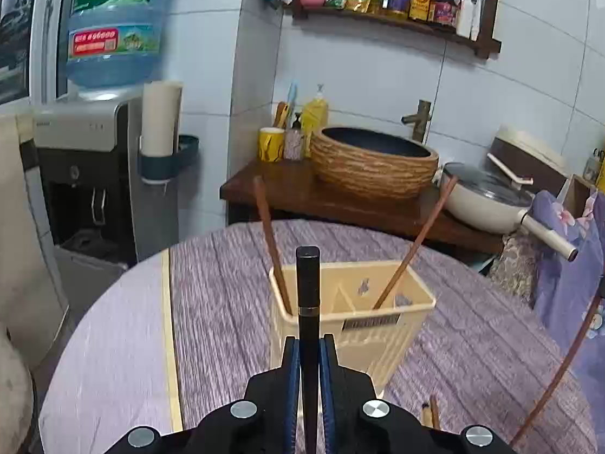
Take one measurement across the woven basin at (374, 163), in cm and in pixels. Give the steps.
True size ≈ 35.1 cm
Edge pixels: (308, 148), (431, 181)
Size in the image = √((431 - 308)² + (181 - 148)²) = 127 px
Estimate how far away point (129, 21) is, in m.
0.52
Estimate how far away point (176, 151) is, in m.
0.70
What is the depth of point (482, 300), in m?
0.56
